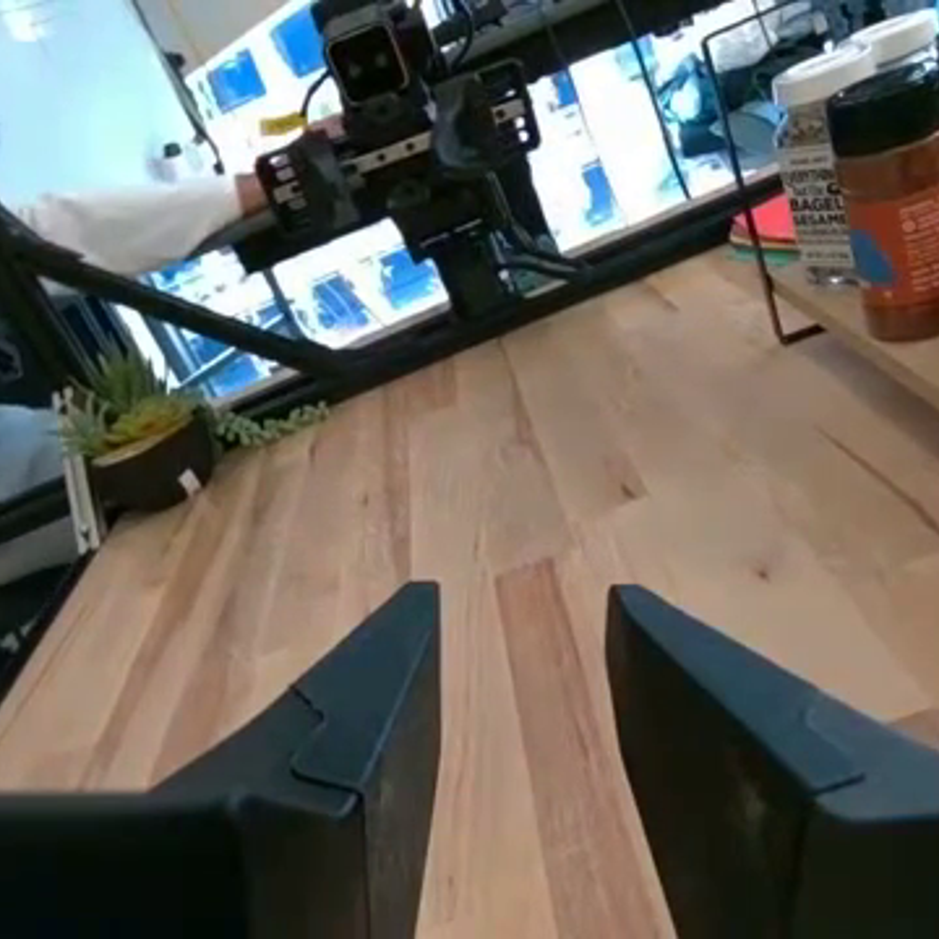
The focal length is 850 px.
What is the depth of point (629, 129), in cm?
101.5
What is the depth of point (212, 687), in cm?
43.7
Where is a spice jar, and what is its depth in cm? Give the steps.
Pixel: (888, 113)
Opposite edges: (881, 73), (931, 334)
Apparent size = sqrt((931 - 881)^2 + (334 - 73)^2) = 266 px
Actual size ≈ 10.9 cm
Distance = focal length * actual size / apparent size = 850 * 10.9 / 266 = 34.8 cm
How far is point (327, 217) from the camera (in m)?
0.547
